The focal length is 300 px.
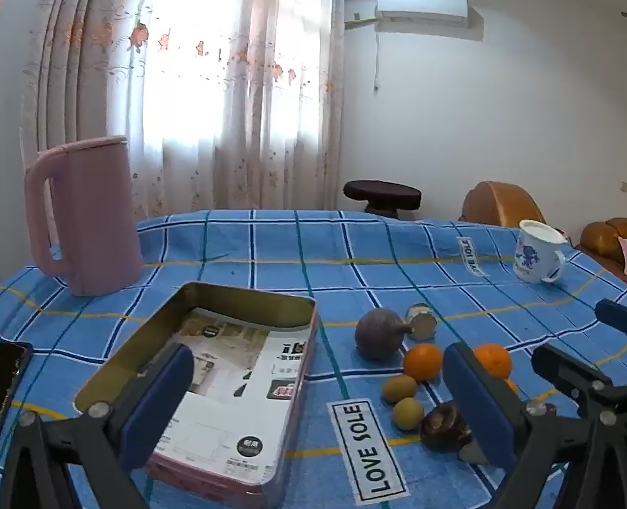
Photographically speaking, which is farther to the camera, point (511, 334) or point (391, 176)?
point (391, 176)

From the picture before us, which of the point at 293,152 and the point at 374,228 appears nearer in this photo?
the point at 374,228

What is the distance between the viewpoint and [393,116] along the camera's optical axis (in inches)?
93.63

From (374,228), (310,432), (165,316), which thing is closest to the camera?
(310,432)

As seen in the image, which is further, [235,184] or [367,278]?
[235,184]

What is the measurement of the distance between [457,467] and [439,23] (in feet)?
9.646

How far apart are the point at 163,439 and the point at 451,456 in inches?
8.53

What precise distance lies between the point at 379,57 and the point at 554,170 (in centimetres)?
186.3

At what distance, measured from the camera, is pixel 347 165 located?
8.713 feet

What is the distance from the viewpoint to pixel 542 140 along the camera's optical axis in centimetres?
189.4

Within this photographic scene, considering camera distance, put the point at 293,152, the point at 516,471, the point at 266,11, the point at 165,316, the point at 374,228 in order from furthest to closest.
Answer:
1. the point at 293,152
2. the point at 266,11
3. the point at 374,228
4. the point at 165,316
5. the point at 516,471

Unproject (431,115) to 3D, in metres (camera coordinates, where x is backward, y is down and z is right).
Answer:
(-2.239, -1.205, 1.014)

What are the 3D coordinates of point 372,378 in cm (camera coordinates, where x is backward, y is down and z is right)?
(-25.4, 11.4, 5.3)

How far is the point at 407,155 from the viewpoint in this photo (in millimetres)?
2441

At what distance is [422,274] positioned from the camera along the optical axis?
458mm

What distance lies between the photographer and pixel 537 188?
203.9 centimetres

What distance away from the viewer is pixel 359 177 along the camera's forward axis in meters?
2.658

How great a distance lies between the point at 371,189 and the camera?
7.098 feet

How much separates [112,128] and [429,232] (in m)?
1.035

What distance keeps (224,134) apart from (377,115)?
5.257ft

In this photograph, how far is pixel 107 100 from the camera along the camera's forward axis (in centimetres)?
72.9

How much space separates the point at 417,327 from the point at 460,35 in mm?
2770

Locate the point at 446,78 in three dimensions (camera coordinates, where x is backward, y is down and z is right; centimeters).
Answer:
(-206.5, -151.8, 113.4)
